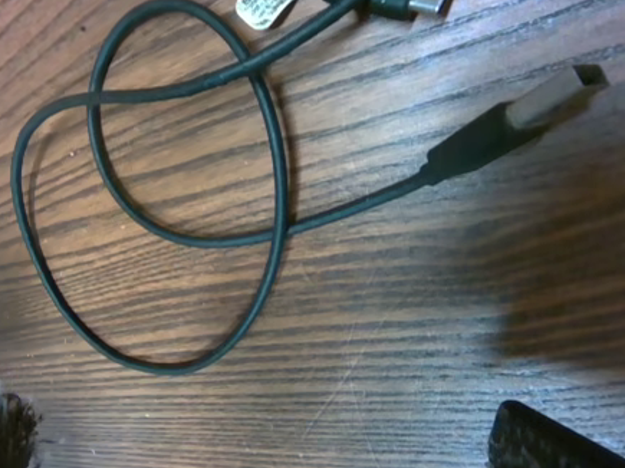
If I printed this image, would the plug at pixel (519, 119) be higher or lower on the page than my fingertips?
In the image, the plug at pixel (519, 119) appears higher than the fingertips.
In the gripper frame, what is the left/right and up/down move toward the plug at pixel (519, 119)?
Shift 5.2 centimetres right and 5.6 centimetres up.
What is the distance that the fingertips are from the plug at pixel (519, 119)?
Looks like 8.1 centimetres.
